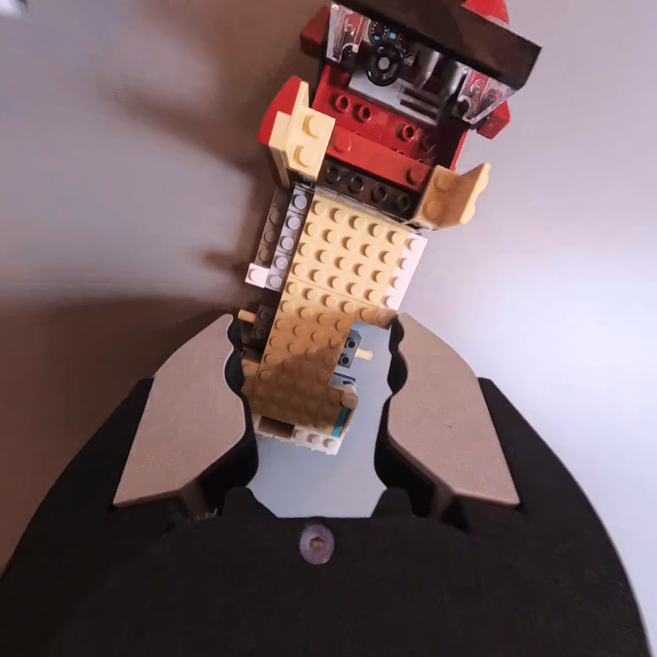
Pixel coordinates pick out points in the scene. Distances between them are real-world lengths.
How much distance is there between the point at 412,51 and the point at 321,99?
0.03 metres

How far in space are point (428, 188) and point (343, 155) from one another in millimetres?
28

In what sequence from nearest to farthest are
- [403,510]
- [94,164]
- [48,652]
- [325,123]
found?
[48,652] → [403,510] → [325,123] → [94,164]

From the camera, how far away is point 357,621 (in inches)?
1.61

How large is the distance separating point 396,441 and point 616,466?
0.653 ft

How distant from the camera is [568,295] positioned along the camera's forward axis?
6.04 inches

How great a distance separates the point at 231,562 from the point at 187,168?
139 millimetres

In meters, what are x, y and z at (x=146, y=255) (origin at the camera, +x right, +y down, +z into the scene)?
(-0.083, -0.033, 0.134)

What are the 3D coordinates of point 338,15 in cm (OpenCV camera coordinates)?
(0.2, -8.2, 8.0)

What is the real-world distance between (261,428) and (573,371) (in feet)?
0.54

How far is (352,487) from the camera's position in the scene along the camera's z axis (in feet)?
0.57

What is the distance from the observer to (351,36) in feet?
0.28

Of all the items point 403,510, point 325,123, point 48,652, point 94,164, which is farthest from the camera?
point 94,164

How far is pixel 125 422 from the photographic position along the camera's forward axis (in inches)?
2.88

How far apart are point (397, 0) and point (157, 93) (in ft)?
0.32

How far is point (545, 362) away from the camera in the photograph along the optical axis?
0.533 ft

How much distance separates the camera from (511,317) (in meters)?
0.15

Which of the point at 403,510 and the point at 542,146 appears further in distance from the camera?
the point at 542,146

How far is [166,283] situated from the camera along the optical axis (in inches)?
5.40

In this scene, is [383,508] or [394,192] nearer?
[383,508]

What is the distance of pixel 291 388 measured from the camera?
133 millimetres

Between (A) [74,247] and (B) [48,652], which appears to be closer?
(B) [48,652]

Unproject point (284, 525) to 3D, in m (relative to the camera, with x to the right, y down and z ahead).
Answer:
(-0.008, 0.034, 0.051)
